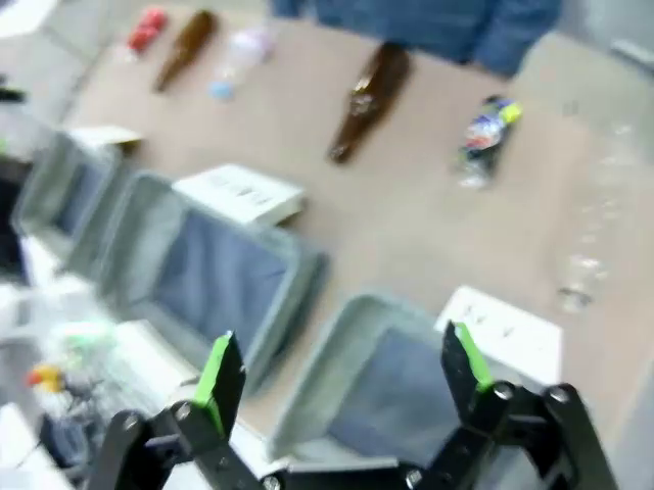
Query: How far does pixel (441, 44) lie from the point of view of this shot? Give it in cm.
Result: ~43.6 cm.
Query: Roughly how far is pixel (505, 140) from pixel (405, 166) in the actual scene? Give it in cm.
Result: ~13.1 cm.
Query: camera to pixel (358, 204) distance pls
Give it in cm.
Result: ~43.7 cm.
